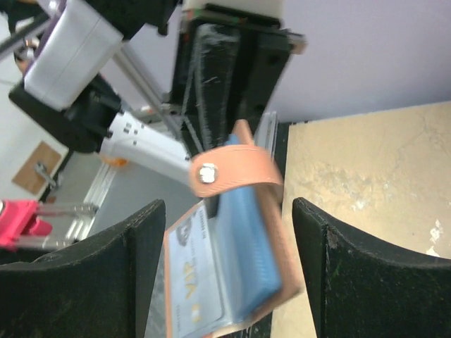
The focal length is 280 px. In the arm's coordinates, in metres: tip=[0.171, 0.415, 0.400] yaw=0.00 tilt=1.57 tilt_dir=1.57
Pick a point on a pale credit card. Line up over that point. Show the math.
Pale credit card: at (196, 304)
Going straight down, the gripper lands at: (228, 202)
Gap right in the image ≈ -0.052 m
Gap up in the image ≈ -0.032 m
Image right, in the arm's axes = (cos(yaw), sin(yaw)) = (cos(0.00), sin(0.00)) = (1.000, 0.000)
Image up, in the arm's axes = (-sin(yaw), cos(yaw)) = (0.000, 1.000)
Move = gap right · image right + gap up · image up = -0.052 · (1.000, 0.000) + (-0.032) · (0.000, 1.000) = (-0.052, -0.032) m
Target = tip + move = (0.171, 0.415) + (-0.052, -0.032) = (0.119, 0.383) m
Distance to move = √((-0.052)² + (-0.032)²) = 0.061 m
Lined up before the move (within 0.02 m)? 0.061 ≥ 0.02, so no
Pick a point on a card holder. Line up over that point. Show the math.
Card holder: at (246, 172)
Going straight down, the gripper lands at: (228, 202)
Gap right in the image ≈ 0.019 m
Gap up in the image ≈ -0.003 m
Image right, in the arm's axes = (cos(yaw), sin(yaw)) = (cos(0.00), sin(0.00)) = (1.000, 0.000)
Image up, in the arm's axes = (-sin(yaw), cos(yaw)) = (0.000, 1.000)
Move = gap right · image right + gap up · image up = 0.019 · (1.000, 0.000) + (-0.003) · (0.000, 1.000) = (0.019, -0.003) m
Target = tip + move = (0.171, 0.415) + (0.019, -0.003) = (0.190, 0.412) m
Distance to move = √(0.019² + (-0.003)²) = 0.019 m
Lined up before the move (within 0.02 m)? 0.019 < 0.02, so yes
